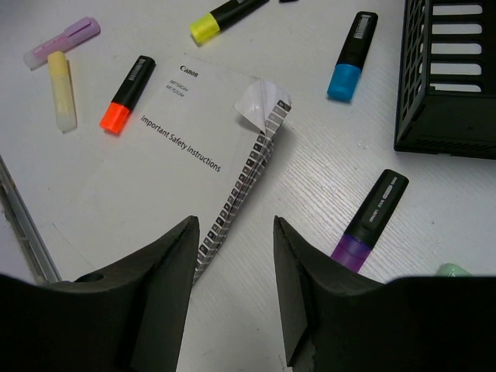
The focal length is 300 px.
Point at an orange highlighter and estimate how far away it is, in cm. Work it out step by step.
Location: (128, 94)
Endpoints: (108, 130), (149, 57)
Span in the image = sqrt((149 - 108)^2 + (130 - 57)^2) = 84 px
True span ≈ 10.6 cm
Depth = focal length * true span / span in the image = 300 * 10.6 / 84 = 37.9 cm
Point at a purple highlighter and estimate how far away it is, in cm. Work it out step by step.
Location: (364, 230)
Endpoints: (357, 212), (384, 227)
Span in the image = sqrt((384 - 357)^2 + (227 - 212)^2) = 31 px
True span ≈ 2.6 cm
Depth = focal length * true span / span in the image = 300 * 2.6 / 31 = 25.2 cm
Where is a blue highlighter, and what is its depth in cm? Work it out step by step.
Location: (352, 58)
Endpoints: (341, 52), (365, 60)
Span in the image = sqrt((365 - 341)^2 + (60 - 52)^2) = 25 px
True span ≈ 2.6 cm
Depth = focal length * true span / span in the image = 300 * 2.6 / 25 = 31.2 cm
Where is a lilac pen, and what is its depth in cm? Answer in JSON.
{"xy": [87, 27], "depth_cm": 41.5}
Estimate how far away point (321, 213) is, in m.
0.291
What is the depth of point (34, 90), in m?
0.424
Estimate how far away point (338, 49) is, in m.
0.335
